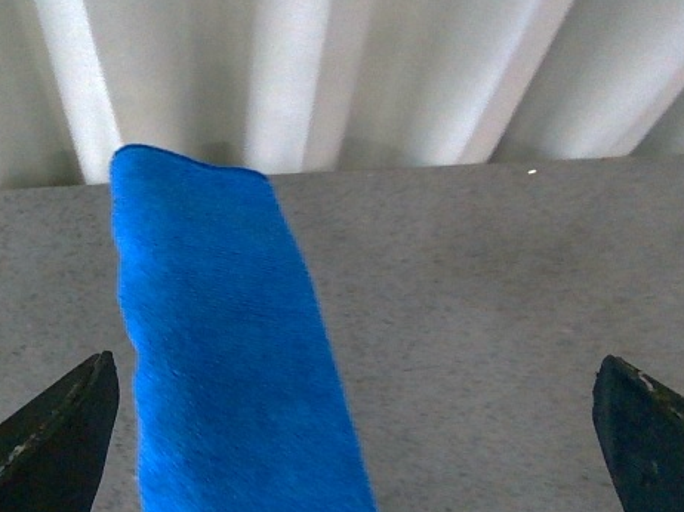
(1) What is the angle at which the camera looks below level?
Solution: approx. 51 degrees
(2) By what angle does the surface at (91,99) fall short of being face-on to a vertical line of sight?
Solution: approx. 82 degrees
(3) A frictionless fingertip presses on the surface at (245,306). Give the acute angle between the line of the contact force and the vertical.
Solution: approx. 21 degrees
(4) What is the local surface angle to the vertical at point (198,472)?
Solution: approx. 86 degrees
